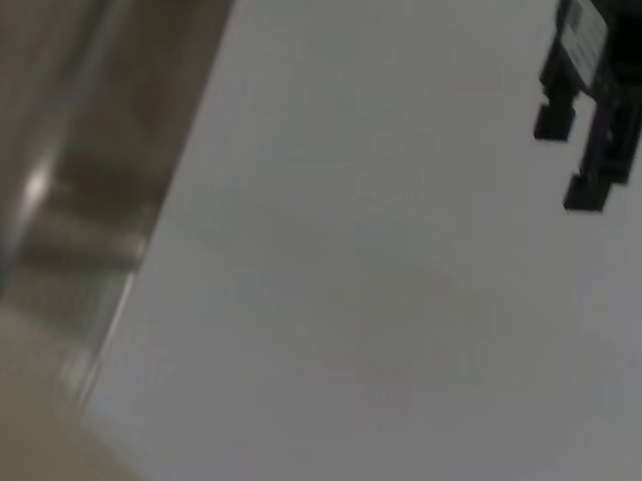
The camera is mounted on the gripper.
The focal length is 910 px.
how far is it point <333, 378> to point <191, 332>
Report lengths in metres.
approx 0.092 metres
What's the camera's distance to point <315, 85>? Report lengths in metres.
Estimated at 0.605 metres.
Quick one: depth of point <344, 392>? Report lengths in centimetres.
That's 56.8 centimetres.
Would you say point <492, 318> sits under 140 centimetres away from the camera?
yes
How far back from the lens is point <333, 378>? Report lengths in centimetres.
Depth: 56.8 centimetres.
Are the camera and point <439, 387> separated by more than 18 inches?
yes
